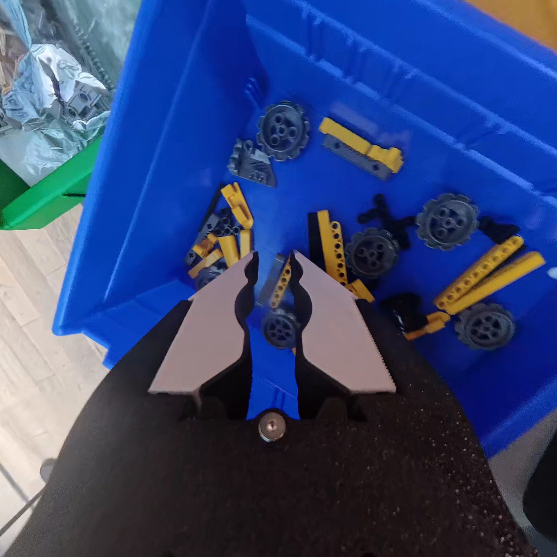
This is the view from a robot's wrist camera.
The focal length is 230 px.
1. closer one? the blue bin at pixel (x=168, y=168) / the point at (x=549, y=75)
the point at (x=549, y=75)
